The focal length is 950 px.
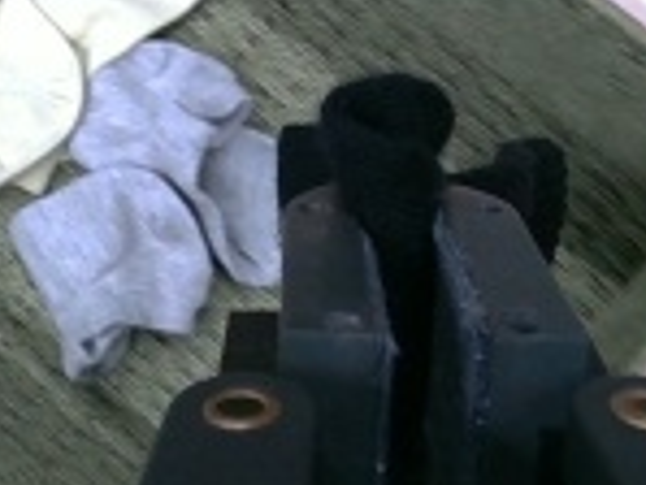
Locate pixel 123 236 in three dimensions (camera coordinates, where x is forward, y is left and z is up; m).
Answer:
(0.379, 0.080, 0.003)

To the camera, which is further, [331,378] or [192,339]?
[192,339]

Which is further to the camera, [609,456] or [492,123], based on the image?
[492,123]

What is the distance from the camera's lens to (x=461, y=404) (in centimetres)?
8.4

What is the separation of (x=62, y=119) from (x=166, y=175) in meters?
0.057

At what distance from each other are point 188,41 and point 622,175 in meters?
0.192

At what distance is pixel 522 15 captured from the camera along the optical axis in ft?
1.041

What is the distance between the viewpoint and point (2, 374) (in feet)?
1.328

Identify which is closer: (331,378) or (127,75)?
(331,378)

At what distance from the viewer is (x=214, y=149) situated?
391 millimetres

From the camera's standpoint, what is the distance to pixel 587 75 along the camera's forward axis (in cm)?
32.3

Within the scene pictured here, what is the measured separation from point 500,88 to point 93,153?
0.171 m

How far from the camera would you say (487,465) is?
0.081 metres

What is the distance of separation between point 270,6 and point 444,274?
0.332 m

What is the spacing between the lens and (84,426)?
0.399m

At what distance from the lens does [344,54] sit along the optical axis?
1.315 ft

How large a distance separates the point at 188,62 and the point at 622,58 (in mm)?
181

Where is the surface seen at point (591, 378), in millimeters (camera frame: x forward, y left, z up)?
(78, -22, -11)

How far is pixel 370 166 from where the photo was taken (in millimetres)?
101

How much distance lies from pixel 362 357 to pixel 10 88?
0.357 meters

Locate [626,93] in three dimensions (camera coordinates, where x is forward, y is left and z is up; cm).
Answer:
(31.1, -10.0, 5.0)
